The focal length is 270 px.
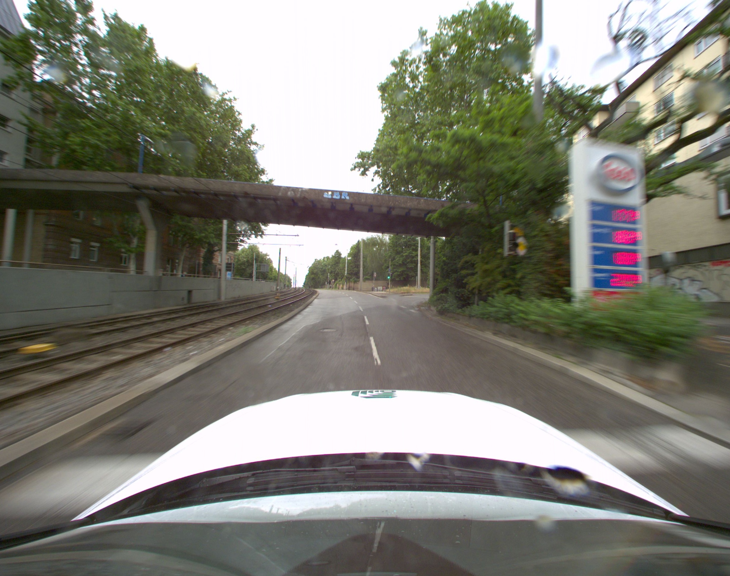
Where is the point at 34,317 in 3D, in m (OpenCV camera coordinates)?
(-12.08, 1.11, 9.84)

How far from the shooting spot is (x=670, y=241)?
14415mm

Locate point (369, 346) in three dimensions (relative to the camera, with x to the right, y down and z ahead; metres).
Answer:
(-0.03, 1.55, 7.17)

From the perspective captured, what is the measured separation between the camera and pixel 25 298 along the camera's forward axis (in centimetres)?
956

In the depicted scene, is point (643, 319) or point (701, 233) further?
point (701, 233)

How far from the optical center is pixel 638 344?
4.22 metres

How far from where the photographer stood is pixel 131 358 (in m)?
6.86

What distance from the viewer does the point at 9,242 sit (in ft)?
71.3

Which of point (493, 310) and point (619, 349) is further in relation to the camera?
point (493, 310)

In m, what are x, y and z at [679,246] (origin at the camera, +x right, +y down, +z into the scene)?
(15.85, -2.04, 14.00)

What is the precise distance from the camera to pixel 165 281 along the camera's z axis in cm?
1661

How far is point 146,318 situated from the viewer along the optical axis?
1276 cm

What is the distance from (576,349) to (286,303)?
21493 mm

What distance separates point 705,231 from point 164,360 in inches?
863

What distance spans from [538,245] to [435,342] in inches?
151

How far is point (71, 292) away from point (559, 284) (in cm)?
1772

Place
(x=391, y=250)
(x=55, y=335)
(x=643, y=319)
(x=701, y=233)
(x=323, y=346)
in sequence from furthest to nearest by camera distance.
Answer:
(x=391, y=250)
(x=701, y=233)
(x=55, y=335)
(x=323, y=346)
(x=643, y=319)

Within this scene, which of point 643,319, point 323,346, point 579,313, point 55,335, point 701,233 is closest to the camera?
point 643,319

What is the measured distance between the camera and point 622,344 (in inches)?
176

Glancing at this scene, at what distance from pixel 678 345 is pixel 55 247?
3972 centimetres

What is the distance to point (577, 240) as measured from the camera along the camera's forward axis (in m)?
6.29

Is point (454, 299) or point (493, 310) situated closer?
point (493, 310)

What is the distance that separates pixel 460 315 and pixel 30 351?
13046mm
